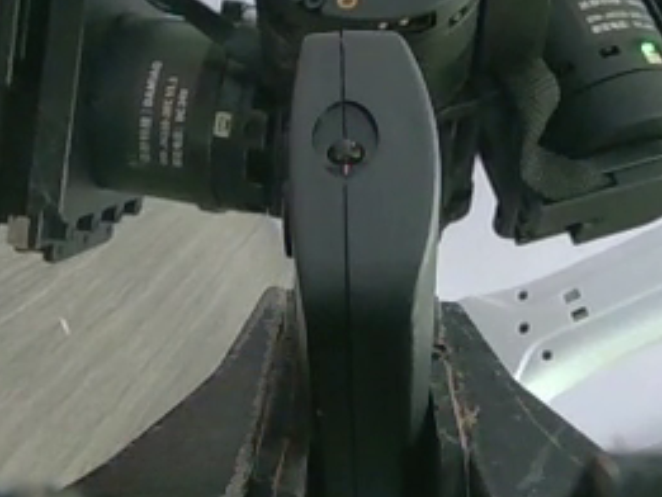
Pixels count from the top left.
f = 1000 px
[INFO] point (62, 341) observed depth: 19 inches.
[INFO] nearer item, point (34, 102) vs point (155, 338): Point (34, 102).
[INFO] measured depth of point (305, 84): 4 inches.
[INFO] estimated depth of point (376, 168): 4 inches.
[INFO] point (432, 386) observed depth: 4 inches.
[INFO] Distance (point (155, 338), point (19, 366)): 5 inches.
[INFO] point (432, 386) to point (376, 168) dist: 1 inch.
